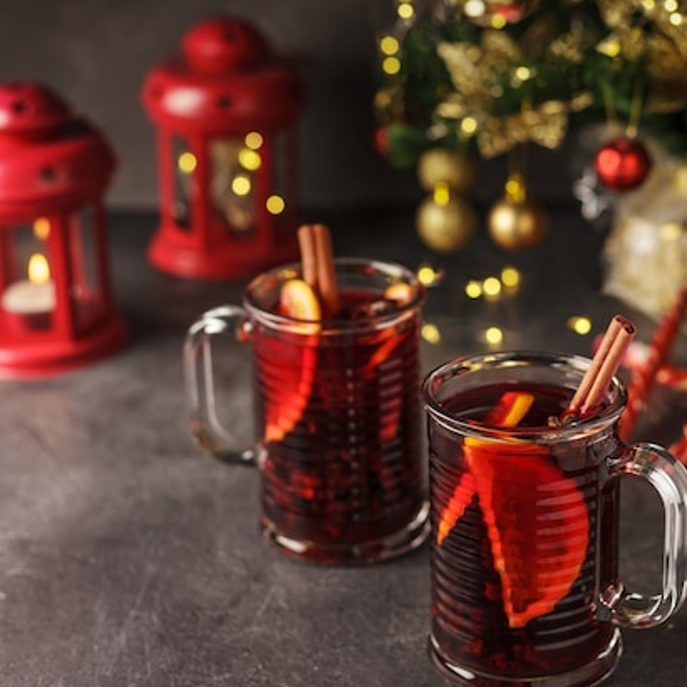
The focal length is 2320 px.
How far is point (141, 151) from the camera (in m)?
1.425
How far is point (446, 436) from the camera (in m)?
0.838
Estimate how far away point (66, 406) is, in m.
1.115
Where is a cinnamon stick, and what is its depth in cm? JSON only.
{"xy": [600, 369], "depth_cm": 83.7}
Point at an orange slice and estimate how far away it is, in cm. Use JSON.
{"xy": [523, 515], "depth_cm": 82.6}
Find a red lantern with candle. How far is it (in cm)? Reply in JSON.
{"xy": [223, 153], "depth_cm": 130.5}
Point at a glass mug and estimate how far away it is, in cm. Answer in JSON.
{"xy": [537, 526], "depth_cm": 82.7}
